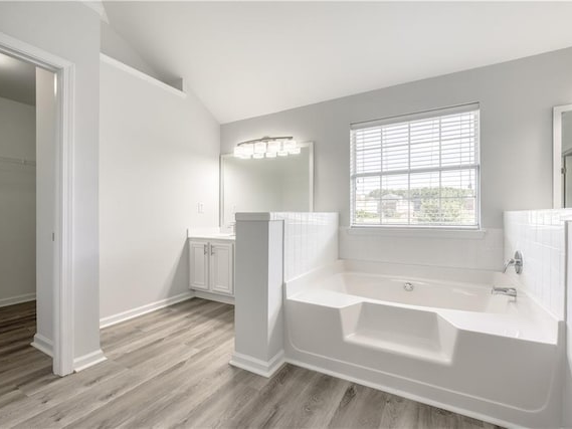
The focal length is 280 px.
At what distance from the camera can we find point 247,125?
12.0 feet

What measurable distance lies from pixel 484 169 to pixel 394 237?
0.96 meters

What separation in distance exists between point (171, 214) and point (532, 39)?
143 inches

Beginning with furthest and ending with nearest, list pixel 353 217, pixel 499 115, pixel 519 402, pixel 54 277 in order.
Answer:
pixel 353 217 > pixel 499 115 > pixel 54 277 > pixel 519 402

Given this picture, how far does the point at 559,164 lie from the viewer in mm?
2117

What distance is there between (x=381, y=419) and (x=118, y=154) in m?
2.93

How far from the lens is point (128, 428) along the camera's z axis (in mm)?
1357

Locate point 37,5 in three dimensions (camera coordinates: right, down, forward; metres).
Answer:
(-1.48, -1.25, 1.70)

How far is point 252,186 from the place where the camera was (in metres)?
3.65

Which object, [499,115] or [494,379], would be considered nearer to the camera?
[494,379]

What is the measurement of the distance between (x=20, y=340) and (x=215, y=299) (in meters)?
1.67

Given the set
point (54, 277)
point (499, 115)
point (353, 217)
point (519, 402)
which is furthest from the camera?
point (353, 217)

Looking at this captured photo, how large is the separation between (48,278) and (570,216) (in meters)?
3.22

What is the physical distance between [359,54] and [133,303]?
322 centimetres

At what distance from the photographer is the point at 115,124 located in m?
2.67

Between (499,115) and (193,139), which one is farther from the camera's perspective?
(193,139)

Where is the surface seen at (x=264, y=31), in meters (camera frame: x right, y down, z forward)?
(-0.19, -1.66, 2.53)

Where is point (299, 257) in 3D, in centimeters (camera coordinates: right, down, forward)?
(11, 34, 222)

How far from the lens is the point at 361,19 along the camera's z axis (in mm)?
2200

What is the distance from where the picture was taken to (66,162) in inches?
70.9

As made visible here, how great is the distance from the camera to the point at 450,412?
1457mm

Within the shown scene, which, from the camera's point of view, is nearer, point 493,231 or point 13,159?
point 493,231

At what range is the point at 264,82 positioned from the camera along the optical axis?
122 inches
